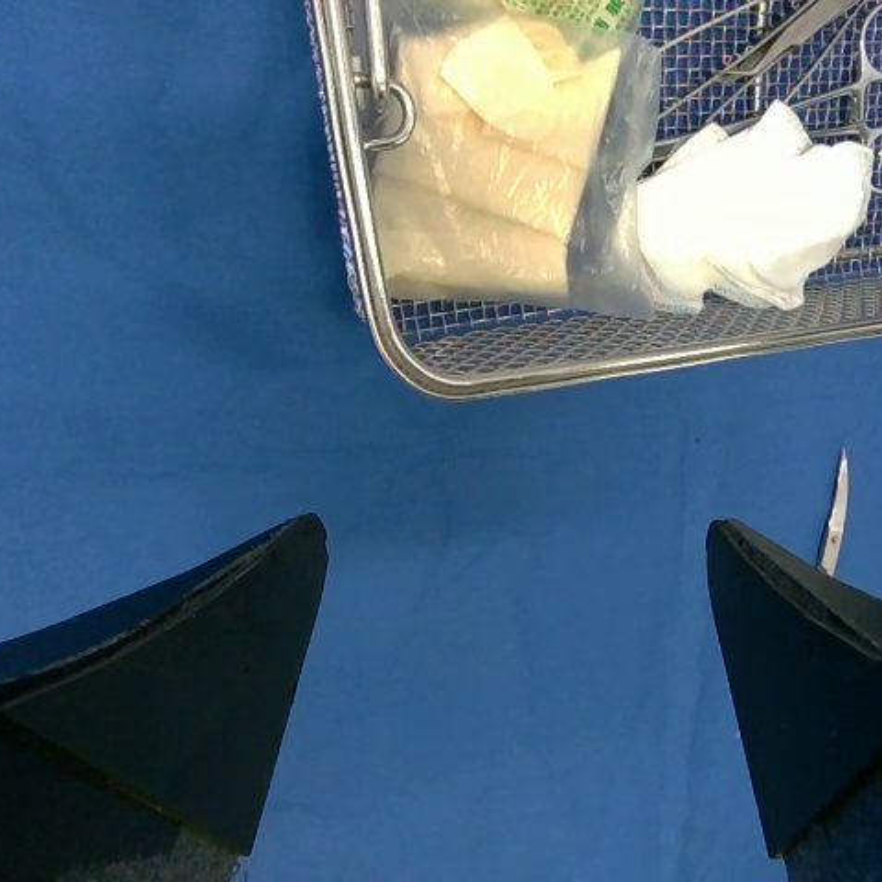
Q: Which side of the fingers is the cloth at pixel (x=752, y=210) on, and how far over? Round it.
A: 0.08 m right
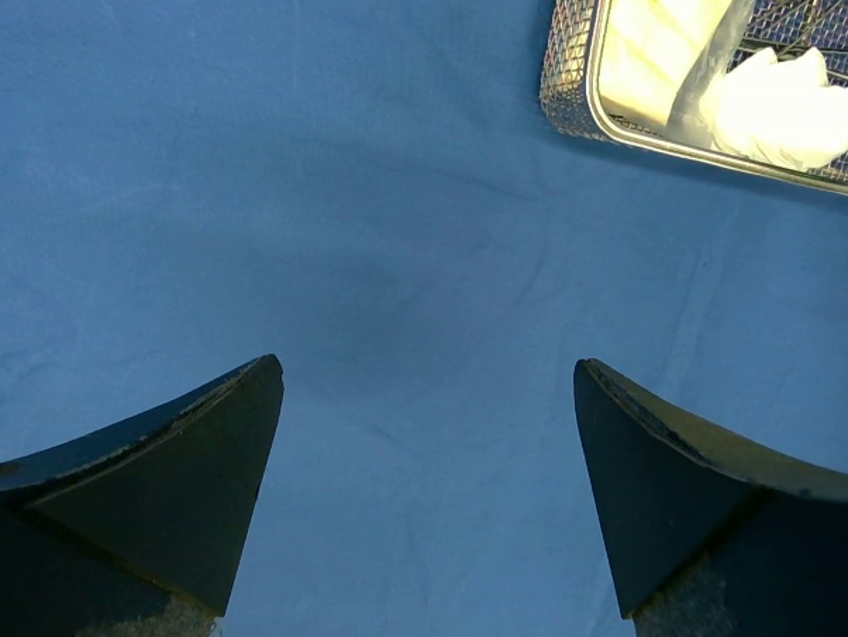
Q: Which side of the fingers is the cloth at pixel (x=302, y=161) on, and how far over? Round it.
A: 0.07 m left
